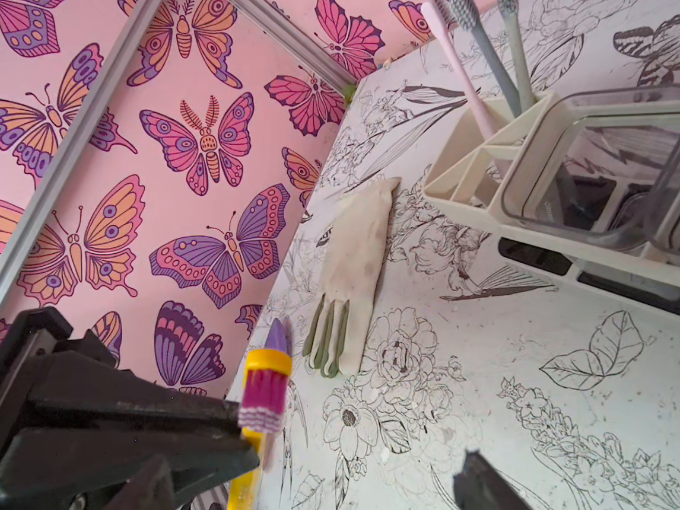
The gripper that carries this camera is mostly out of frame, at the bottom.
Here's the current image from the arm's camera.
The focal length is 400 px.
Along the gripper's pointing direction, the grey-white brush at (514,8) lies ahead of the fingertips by 19.1 cm.
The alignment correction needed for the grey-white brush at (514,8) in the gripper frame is 10.9 cm to the right and 10.1 cm up.
